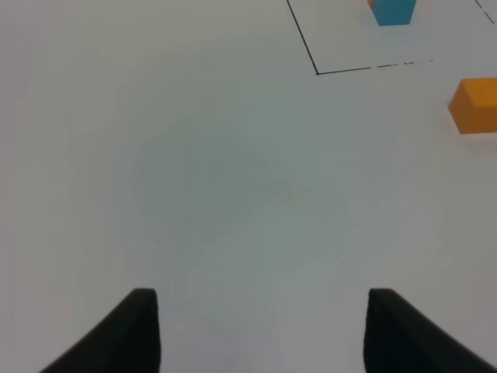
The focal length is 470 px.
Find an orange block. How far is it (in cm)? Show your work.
Location: (474, 105)
Opposite edges: (472, 78), (472, 133)
Span in the image = 133 - 78 = 55 px
Real span: about 4.4 cm
Distance from the camera = focal length * real span / span in the image = 470 * 4.4 / 55 = 37.6 cm
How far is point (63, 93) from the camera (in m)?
0.421
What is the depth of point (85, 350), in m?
0.085
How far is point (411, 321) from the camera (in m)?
0.096
